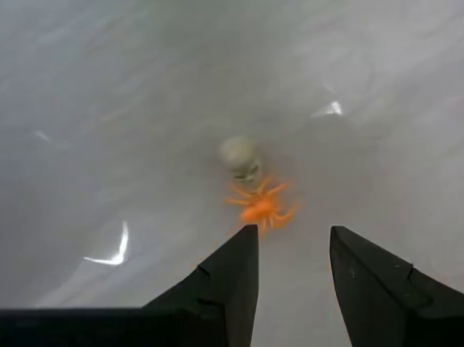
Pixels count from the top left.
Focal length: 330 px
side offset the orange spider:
0.013m to the left
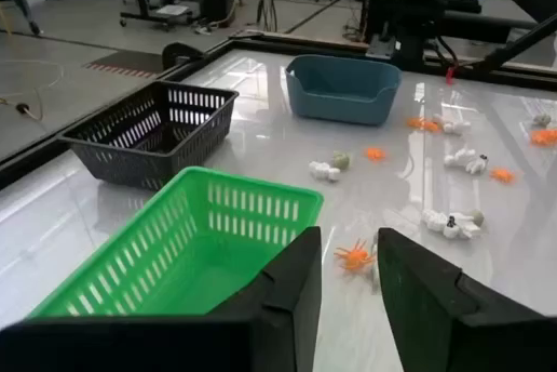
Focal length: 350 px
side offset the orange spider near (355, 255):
0.018m to the right
